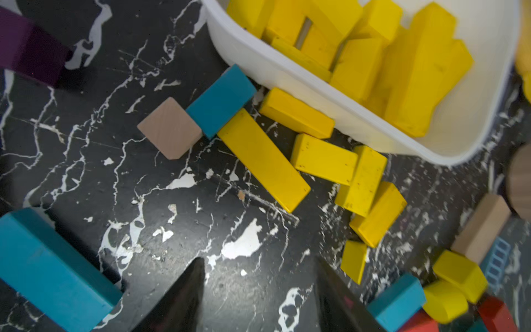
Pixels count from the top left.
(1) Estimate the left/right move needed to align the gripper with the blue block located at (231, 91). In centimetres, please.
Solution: Left: 2.1 centimeters
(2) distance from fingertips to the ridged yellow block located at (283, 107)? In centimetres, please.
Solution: 10.1 centimeters
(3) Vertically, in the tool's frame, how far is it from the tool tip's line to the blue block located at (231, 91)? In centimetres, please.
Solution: Up: 7.0 centimeters
